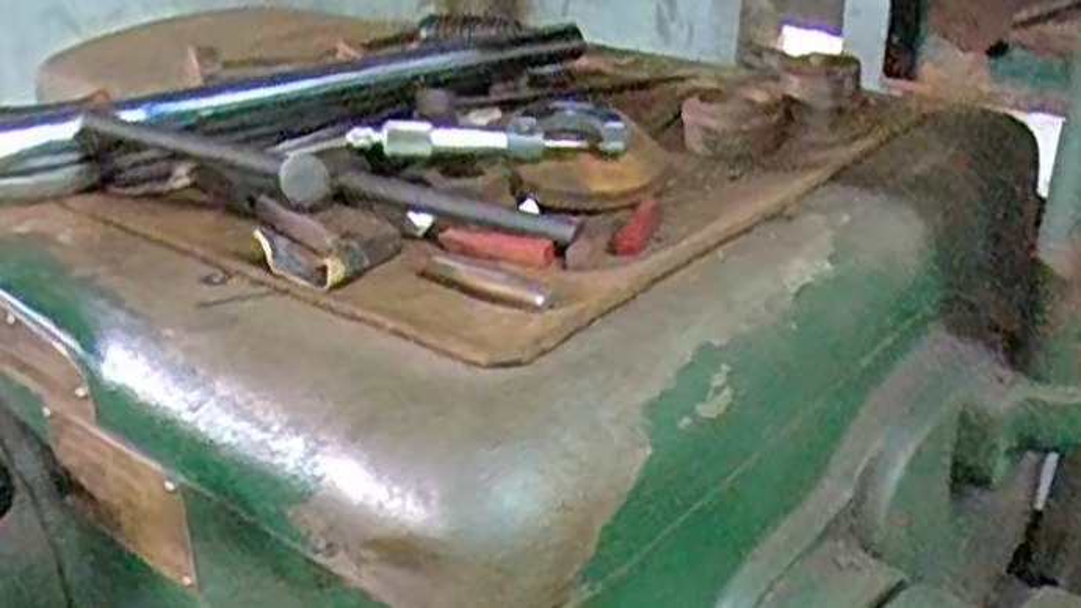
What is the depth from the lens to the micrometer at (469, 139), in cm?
55.5
